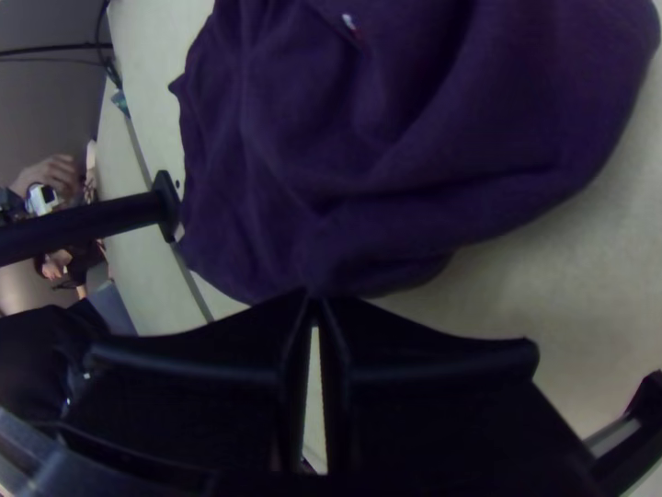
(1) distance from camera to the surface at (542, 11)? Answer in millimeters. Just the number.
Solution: 47
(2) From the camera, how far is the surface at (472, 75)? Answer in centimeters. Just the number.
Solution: 5.8
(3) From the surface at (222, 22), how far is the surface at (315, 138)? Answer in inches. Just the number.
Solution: 3.7
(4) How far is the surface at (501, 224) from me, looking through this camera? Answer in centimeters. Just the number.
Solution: 7.4
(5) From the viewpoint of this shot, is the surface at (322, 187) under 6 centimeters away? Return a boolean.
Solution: false
